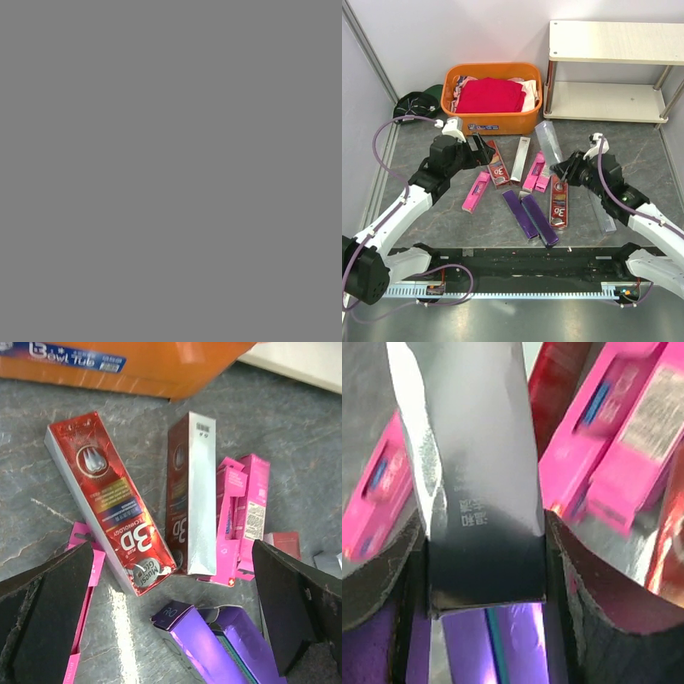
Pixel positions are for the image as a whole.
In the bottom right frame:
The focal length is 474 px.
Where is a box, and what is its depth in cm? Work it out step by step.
Position in the image: (451, 381)
Endpoints: (393, 390), (524, 372)
Apparent size = sqrt((524 - 393)^2 + (390 - 372)^2) = 132 px
Actual size: about 3.5 cm
Distance from the camera = focal length * actual size / apparent size = 474 * 3.5 / 132 = 12.6 cm
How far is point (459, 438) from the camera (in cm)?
12.5
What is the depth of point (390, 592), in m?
0.08
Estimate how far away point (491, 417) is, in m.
0.13
